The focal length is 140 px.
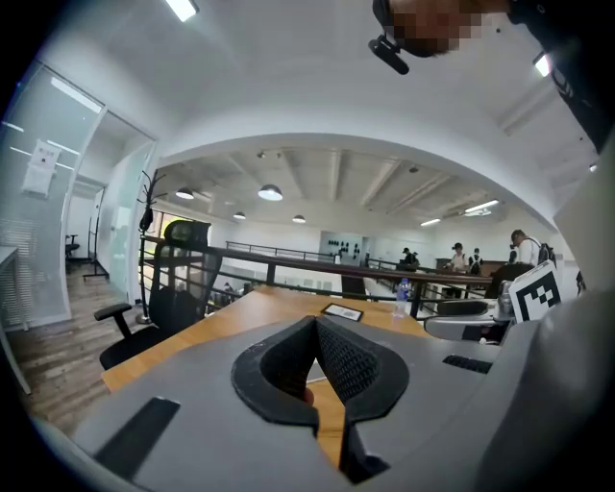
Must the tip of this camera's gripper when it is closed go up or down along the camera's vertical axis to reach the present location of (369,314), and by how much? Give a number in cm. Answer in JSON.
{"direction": "down", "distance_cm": 34.0}

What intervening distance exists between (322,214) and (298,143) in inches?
215.58

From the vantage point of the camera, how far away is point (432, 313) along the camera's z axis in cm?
207.0

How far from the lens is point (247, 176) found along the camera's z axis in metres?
4.60

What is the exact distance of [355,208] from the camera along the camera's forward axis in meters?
6.58

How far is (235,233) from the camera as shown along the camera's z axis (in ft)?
22.47

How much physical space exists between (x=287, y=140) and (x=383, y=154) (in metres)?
0.97

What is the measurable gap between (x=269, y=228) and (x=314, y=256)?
257.6cm

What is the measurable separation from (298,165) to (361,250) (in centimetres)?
523.6

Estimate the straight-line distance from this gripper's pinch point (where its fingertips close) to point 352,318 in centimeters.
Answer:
65.4

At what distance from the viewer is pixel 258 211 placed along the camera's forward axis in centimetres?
675.3

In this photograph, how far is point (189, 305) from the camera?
2.102 ft

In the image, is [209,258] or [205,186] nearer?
[209,258]

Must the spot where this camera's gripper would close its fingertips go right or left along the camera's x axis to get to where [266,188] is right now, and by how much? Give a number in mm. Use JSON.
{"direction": "left", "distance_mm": 913}

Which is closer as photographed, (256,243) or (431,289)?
(431,289)

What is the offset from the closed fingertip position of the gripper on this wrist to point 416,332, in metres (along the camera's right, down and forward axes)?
(0.493, 0.361, 0.427)

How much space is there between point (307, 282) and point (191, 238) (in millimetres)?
6120

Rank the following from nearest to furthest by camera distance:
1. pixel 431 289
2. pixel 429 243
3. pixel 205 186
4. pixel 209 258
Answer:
pixel 209 258, pixel 431 289, pixel 205 186, pixel 429 243

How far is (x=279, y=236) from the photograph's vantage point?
6.86 m

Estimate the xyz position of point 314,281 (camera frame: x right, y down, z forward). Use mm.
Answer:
(173, 1646, 6463)

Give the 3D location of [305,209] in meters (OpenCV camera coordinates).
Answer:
(-0.272, -1.651, 6.702)

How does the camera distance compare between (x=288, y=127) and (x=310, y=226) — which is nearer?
(x=288, y=127)

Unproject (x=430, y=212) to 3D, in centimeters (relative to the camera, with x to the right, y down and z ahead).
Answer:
(495.3, -133.9, 497.2)

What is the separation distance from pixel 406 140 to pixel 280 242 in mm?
6345

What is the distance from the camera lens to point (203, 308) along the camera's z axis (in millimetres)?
644

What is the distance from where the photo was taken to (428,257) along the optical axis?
5.96 m

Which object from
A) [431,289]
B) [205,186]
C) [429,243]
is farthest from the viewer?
[429,243]
